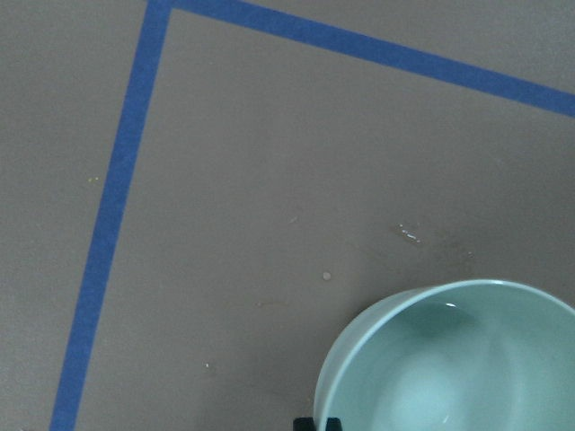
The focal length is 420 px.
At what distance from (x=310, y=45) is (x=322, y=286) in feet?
0.348

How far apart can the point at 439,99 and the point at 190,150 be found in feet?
0.370

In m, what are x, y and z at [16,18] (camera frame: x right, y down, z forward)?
(-0.112, -0.082, 0.171)

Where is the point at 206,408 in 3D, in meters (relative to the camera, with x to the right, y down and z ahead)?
(-0.036, 0.085, 0.186)

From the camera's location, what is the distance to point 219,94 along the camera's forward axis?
0.179 meters

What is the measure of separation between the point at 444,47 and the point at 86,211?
17.2cm

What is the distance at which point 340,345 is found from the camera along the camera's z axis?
180 mm

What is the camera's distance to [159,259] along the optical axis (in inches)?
7.11

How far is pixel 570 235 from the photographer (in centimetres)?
19.6

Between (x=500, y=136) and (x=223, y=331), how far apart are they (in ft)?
0.503

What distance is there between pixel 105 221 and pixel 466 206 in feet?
0.525

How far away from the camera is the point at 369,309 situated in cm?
18.7

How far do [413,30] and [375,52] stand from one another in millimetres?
20

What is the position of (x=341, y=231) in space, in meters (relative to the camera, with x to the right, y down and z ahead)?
(0.024, 0.006, 0.186)

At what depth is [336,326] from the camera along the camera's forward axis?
0.619 feet

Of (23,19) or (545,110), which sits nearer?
(23,19)

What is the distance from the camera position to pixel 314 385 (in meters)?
0.189

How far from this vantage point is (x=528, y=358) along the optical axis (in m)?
0.181

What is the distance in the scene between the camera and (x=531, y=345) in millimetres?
179
